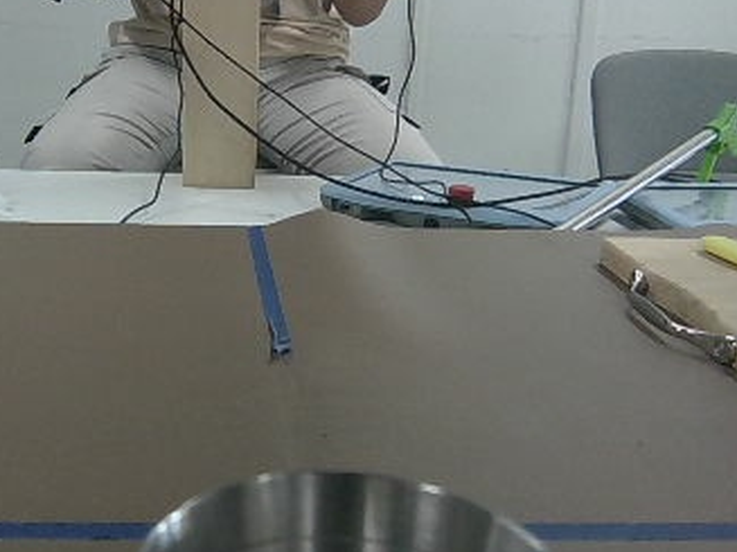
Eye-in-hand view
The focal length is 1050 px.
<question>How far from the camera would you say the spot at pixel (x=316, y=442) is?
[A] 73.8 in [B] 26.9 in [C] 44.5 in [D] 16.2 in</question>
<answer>[D]</answer>
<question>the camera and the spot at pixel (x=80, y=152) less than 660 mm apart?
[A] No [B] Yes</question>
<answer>[A]</answer>
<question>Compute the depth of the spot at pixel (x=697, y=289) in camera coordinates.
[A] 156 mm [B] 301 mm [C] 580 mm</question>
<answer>[C]</answer>
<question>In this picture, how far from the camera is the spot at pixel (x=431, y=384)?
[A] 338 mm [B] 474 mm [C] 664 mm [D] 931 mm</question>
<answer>[B]</answer>
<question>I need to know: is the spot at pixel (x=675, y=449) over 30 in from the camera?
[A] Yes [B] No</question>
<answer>[B]</answer>
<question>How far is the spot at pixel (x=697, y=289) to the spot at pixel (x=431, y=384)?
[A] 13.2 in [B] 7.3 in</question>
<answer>[B]</answer>
